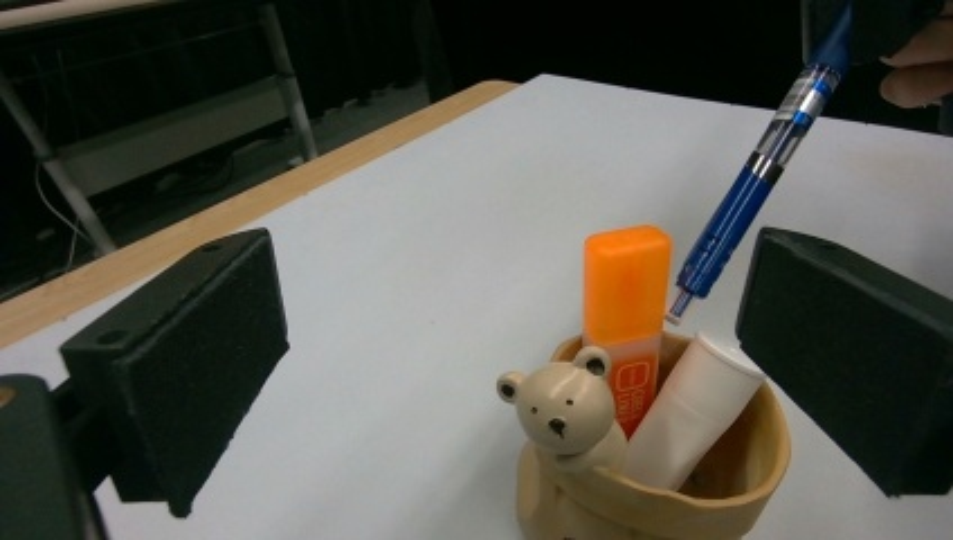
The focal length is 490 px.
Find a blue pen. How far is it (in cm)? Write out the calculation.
Location: (747, 203)
Edges: (670, 319), (849, 30)
Apparent span = √((849 − 670)² + (319 − 30)²) = 340 px
Actual span ≈ 10.9 cm
Depth = focal length × actual span / apparent span = 490 × 10.9 / 340 = 15.7 cm
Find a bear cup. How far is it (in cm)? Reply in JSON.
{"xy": [655, 509], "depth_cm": 13.7}
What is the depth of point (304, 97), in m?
2.260
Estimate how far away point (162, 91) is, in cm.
175.9
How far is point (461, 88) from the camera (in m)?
1.523
